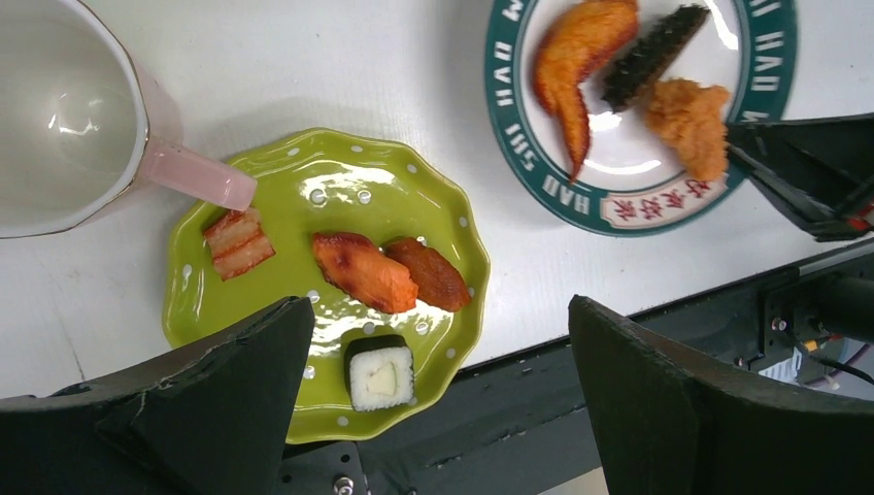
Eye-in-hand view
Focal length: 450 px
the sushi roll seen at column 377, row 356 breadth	4 centimetres.
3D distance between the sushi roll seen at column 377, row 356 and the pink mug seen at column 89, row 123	20 centimetres.
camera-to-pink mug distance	22 centimetres.
